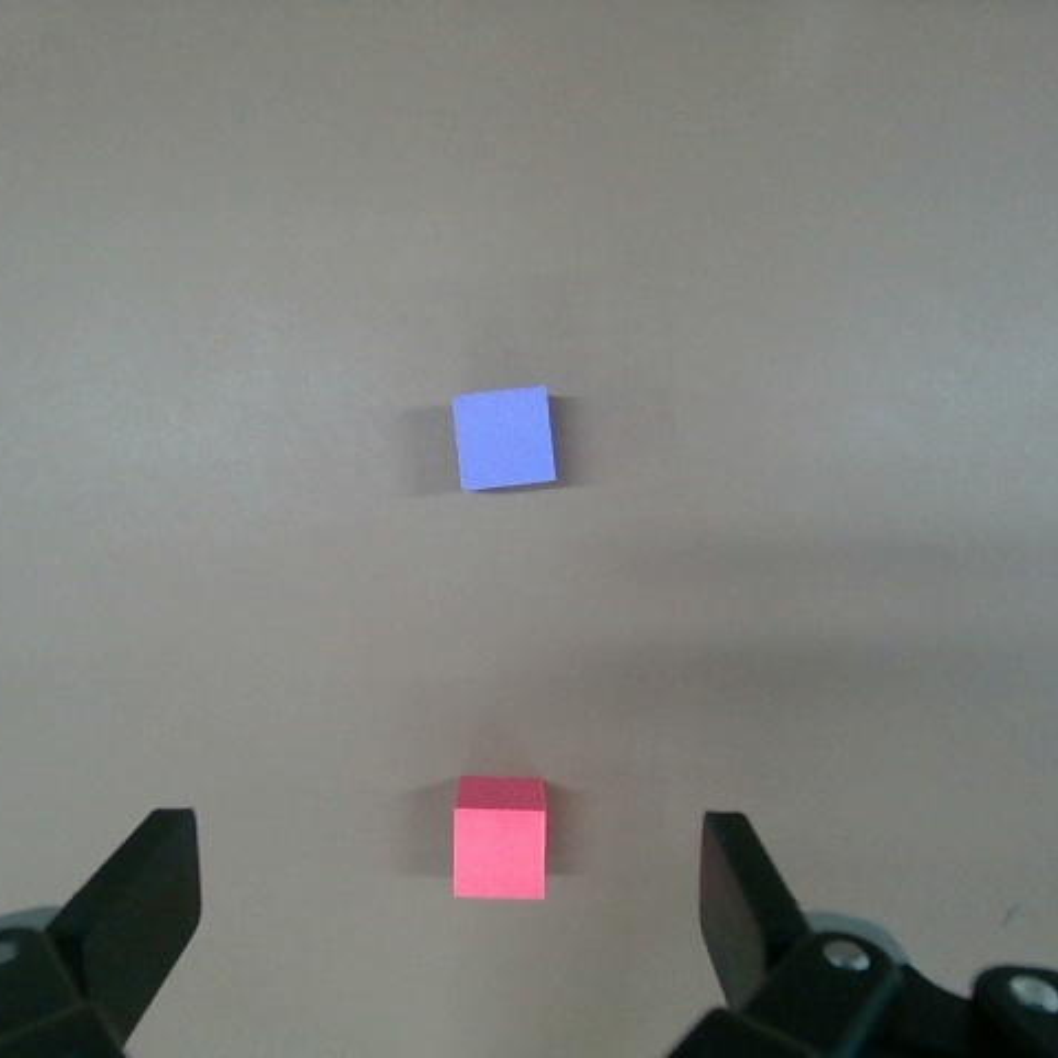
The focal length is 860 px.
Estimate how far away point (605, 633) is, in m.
0.611
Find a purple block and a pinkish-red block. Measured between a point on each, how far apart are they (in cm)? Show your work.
Purple block: at (503, 424), depth ≈ 53.7 cm
Pinkish-red block: at (499, 821), depth ≈ 56.6 cm
Offset in the image plane ≈ 25.9 cm
Depth offset = 56.6 − 53.7 = 2.9 cm
Straight-line distance = √(offset in the image plane² + depth offset²) = √(25.9² + 2.9²) = 26.1 cm
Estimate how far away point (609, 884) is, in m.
0.626
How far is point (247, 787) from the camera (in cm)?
62.2
